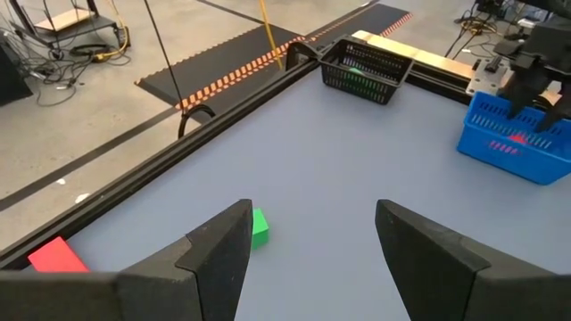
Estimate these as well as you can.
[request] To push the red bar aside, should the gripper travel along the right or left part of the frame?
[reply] left
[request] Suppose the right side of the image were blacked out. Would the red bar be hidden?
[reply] no
